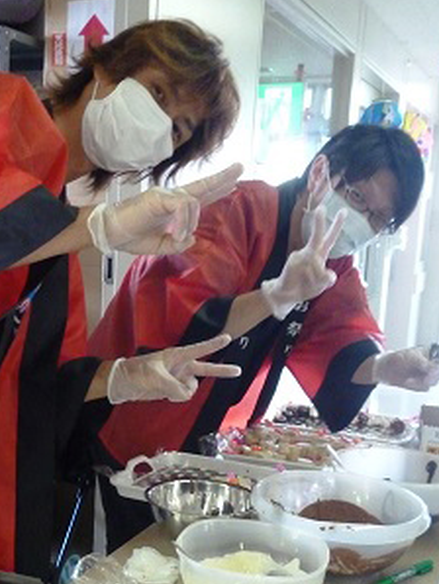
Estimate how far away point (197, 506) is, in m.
1.32
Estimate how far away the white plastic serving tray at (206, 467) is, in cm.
144.4
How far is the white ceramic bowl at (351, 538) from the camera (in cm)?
121.5
